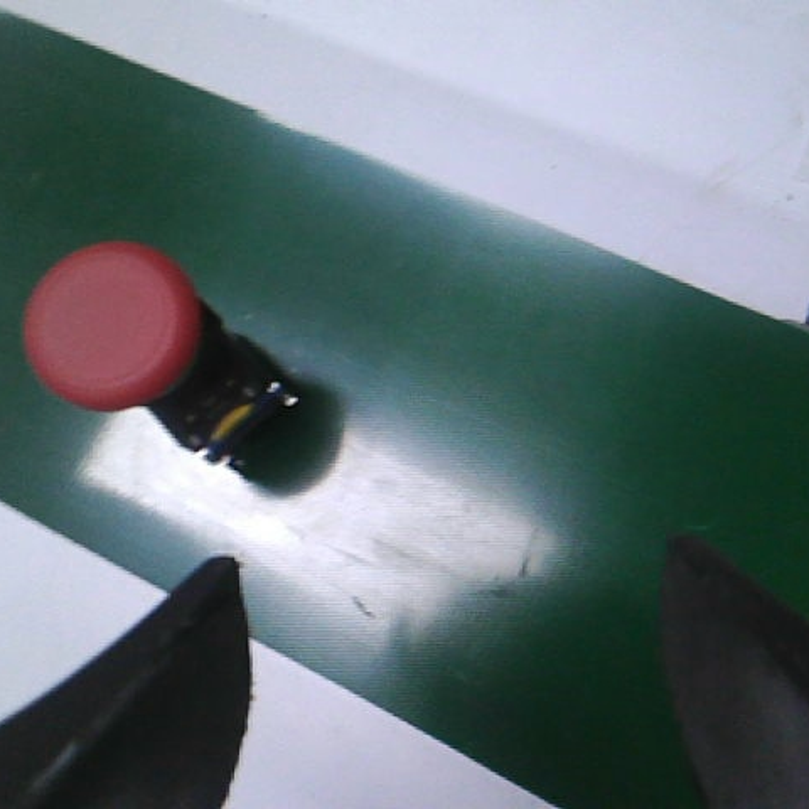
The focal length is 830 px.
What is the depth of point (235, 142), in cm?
27.0
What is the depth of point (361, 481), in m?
0.240
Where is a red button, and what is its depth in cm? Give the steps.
Position in the image: (110, 321)
Edges: (24, 326), (199, 326)
Span in pixels = 199 - 24 = 175 px
True span: about 3.5 cm
Depth = focal length * true span / span in pixels = 830 * 3.5 / 175 = 16.6 cm
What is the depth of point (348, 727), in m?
0.294
